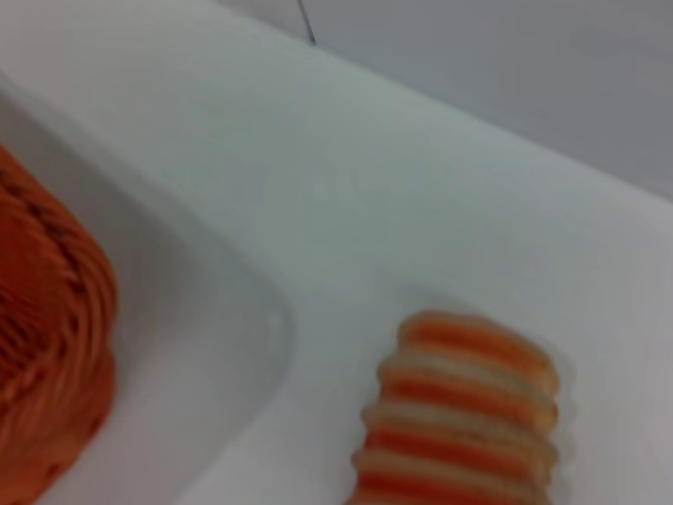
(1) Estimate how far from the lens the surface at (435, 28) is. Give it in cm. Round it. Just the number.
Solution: 30
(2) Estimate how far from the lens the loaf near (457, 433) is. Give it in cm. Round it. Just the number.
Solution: 25
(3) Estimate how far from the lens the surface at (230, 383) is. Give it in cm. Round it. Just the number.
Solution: 29
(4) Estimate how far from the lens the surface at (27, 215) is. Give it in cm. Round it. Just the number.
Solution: 24
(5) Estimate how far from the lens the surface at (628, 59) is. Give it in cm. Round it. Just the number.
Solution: 25
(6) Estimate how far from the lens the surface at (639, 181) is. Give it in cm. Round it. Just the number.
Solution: 30
